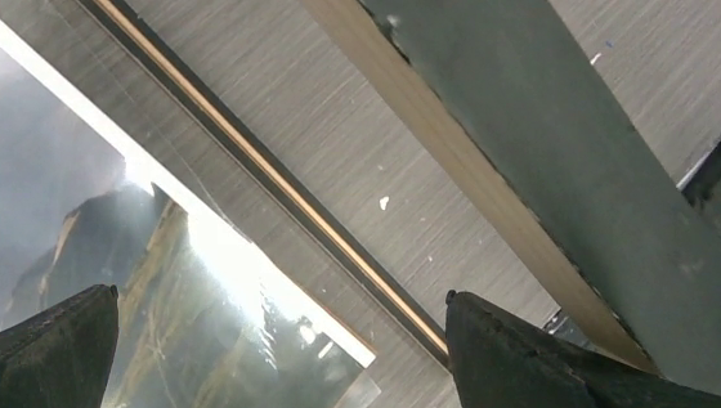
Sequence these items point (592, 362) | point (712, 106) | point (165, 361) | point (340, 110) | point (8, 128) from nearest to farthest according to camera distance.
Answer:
1. point (592, 362)
2. point (8, 128)
3. point (165, 361)
4. point (340, 110)
5. point (712, 106)

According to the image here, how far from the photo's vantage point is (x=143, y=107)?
1.178 ft

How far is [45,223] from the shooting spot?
0.335 m

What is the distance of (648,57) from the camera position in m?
0.553

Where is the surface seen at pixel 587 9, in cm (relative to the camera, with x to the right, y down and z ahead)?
(19.5, -16.9, 51.9)

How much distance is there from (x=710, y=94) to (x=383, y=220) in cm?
37.3

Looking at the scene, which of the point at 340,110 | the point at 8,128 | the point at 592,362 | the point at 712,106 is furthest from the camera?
the point at 712,106

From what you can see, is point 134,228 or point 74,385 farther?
point 134,228

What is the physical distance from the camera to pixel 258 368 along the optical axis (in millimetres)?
401

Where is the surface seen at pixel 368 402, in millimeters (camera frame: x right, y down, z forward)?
(6, 158, 442)

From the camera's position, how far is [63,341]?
0.105 metres

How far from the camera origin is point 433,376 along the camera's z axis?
1.547ft

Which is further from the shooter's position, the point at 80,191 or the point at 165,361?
the point at 165,361

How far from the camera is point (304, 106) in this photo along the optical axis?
0.410 meters

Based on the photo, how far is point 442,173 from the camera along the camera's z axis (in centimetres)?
46.5

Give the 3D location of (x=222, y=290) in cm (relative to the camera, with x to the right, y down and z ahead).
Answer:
(-9.9, 6.2, 38.7)

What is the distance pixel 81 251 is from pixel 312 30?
0.225 metres

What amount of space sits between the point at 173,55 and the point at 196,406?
246 millimetres

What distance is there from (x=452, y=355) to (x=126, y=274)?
282 millimetres

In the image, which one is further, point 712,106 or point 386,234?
point 712,106

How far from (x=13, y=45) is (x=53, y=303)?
0.541ft

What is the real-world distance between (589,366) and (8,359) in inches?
3.72

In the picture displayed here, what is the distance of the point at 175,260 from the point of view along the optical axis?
37.2 centimetres
